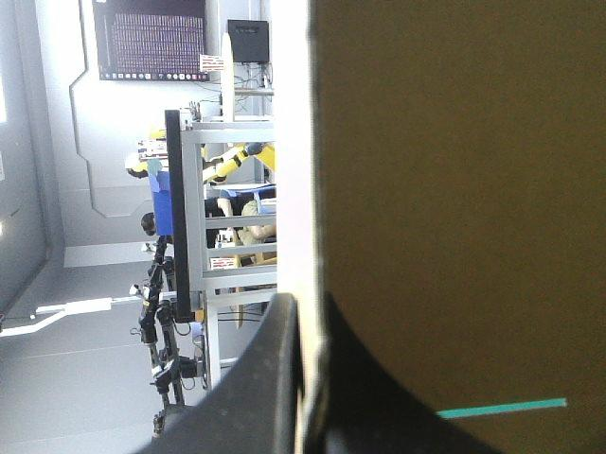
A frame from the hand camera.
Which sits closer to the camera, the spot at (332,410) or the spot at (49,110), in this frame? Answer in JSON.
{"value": "spot at (332,410)"}
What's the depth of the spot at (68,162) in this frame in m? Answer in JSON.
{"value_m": 5.13}
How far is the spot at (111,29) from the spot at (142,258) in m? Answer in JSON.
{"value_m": 2.54}
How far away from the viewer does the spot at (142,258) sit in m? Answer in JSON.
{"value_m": 5.49}
